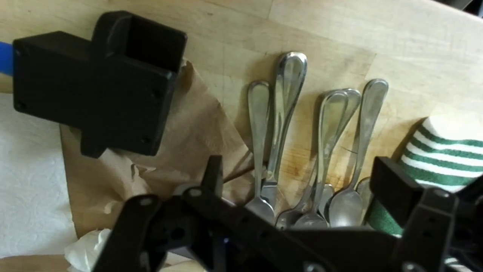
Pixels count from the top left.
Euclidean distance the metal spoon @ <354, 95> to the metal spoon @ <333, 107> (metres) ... 0.020
